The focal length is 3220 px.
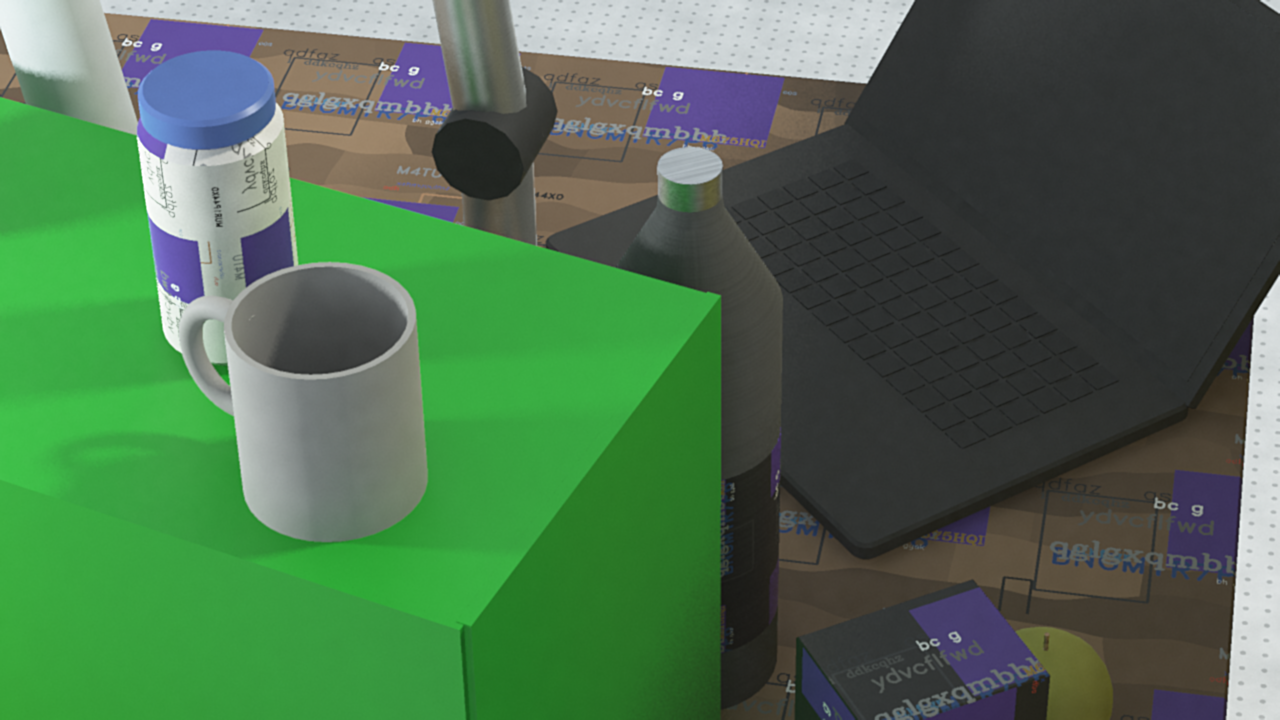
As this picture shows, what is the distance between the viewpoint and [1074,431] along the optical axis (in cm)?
180.0

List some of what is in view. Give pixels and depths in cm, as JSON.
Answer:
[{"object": "laptop", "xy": [1008, 249], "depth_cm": 193.0}, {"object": "jar", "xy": [213, 183], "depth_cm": 134.7}]

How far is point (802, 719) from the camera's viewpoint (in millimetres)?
1468

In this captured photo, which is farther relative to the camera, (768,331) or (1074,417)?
(1074,417)

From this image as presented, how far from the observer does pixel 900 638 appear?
56.83 inches

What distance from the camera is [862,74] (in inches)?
127.63

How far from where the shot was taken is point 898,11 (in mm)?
3333

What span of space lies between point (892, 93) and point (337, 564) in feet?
2.63

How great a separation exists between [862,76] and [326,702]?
77.71 inches

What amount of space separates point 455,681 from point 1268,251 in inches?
26.81

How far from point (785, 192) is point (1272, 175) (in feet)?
1.05

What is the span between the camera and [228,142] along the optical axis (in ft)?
4.39

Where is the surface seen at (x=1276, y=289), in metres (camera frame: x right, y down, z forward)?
(0.584, -0.065, 2.952)

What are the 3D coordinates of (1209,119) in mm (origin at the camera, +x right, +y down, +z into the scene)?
(326, -138, 1840)

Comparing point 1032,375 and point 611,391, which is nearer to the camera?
point 611,391

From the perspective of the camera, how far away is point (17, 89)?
2.11m

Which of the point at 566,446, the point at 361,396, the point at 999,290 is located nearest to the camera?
the point at 361,396

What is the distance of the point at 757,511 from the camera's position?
5.183ft
